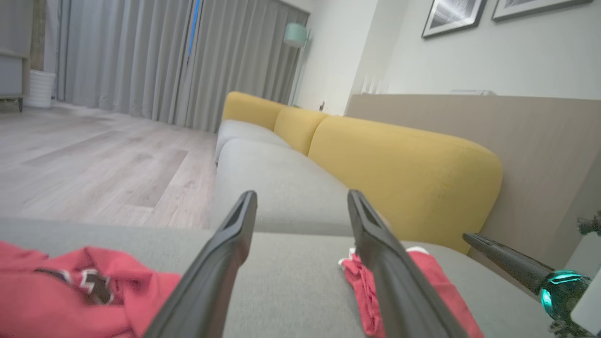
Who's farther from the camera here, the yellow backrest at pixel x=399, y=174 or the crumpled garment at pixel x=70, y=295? The yellow backrest, I'd say.
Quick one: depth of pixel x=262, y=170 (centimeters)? 86.7 cm, roughly.
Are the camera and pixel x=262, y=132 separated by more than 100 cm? yes
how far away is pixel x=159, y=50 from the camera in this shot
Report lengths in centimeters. It's roughly 286.0 cm from the lens.
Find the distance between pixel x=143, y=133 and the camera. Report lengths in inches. That's 90.6 in.
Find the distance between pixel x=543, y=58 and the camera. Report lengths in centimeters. About 94.4 cm from the camera.
